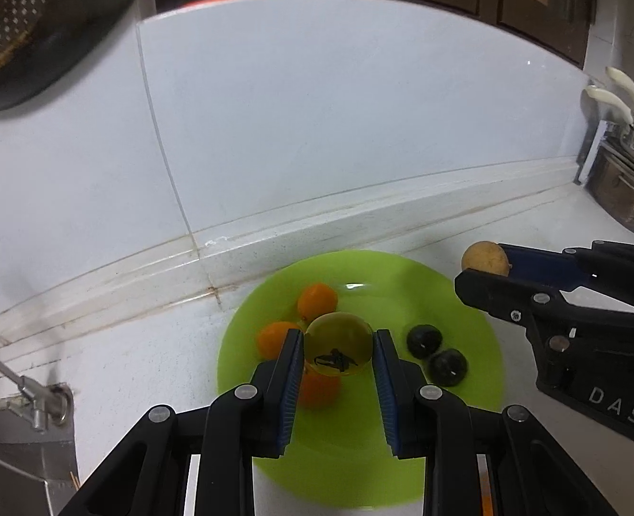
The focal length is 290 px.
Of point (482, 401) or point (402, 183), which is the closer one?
point (482, 401)

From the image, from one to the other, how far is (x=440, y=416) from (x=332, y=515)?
14.5 centimetres

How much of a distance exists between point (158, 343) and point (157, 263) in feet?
0.24

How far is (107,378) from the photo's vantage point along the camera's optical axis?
206 mm

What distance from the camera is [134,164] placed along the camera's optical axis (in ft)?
0.60

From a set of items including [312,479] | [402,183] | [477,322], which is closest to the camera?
[312,479]

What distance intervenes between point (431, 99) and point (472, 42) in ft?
0.27

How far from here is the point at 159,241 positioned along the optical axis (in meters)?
0.23

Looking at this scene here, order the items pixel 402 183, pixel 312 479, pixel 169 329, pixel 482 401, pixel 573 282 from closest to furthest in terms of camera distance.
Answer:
pixel 573 282, pixel 312 479, pixel 482 401, pixel 169 329, pixel 402 183

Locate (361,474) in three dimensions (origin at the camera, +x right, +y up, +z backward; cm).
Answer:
(2.5, -13.6, -14.7)

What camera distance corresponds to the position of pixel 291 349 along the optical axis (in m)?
0.10

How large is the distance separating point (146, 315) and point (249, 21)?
27.2 cm

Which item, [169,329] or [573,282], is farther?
[169,329]

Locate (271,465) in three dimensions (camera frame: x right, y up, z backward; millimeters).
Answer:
(-31, -130, -149)

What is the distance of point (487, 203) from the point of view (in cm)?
35.5

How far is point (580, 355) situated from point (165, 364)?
274 millimetres

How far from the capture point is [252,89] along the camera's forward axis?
18.3cm

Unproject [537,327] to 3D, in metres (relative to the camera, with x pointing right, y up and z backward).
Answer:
(0.074, -0.023, -0.077)

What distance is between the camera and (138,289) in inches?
9.47

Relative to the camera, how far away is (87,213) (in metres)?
0.18

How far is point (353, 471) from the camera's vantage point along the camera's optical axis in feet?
0.49

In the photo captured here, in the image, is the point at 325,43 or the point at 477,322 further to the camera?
the point at 477,322

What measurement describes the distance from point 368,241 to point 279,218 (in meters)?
0.10
